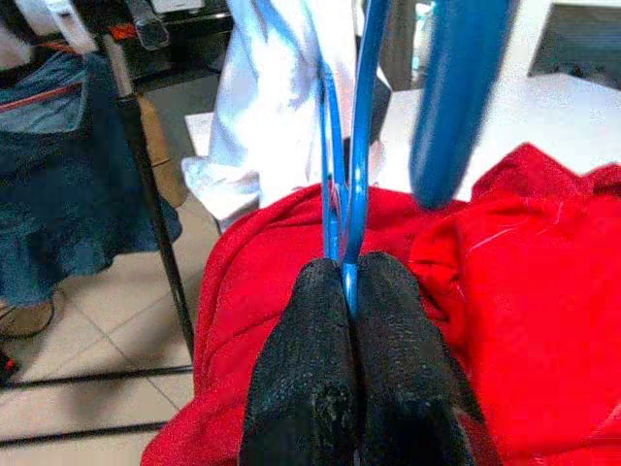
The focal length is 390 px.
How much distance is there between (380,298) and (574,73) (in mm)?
1081

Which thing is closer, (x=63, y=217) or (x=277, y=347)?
(x=277, y=347)

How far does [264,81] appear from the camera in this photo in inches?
10.32

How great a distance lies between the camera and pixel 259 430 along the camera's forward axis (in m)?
0.057

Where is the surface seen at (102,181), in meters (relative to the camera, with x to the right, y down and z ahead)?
(-0.354, -0.084, 0.666)

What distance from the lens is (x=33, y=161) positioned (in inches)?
22.13

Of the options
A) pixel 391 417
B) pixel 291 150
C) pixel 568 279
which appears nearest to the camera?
pixel 391 417

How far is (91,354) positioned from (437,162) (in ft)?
4.061

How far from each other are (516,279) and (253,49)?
0.684ft

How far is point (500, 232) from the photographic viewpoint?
19.1 centimetres

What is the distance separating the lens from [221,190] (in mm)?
322

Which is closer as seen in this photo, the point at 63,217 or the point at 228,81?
the point at 228,81

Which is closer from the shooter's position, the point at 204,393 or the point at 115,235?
the point at 204,393

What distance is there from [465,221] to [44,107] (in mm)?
641

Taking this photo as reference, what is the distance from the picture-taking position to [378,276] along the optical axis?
0.272ft

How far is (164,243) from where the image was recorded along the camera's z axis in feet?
2.209

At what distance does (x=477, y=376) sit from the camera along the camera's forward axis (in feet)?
0.479

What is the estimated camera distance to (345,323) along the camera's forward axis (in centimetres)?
7.1

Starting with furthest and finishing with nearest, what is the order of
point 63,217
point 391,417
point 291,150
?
point 63,217, point 291,150, point 391,417

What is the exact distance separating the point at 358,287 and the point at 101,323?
1.272m

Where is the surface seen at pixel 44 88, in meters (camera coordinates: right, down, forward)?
(-0.407, -0.217, 0.599)

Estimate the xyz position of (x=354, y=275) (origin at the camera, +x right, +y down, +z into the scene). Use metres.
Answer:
(0.010, 0.010, 0.089)

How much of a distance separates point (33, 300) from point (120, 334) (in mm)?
525
